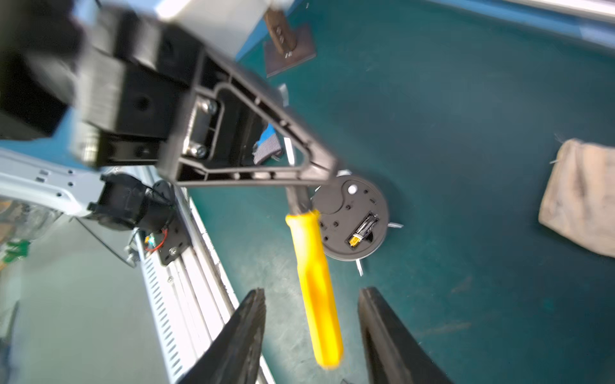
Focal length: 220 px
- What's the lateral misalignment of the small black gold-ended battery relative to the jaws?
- Close to 7.7 cm right.
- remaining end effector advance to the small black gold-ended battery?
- About 18.2 cm along the axis.
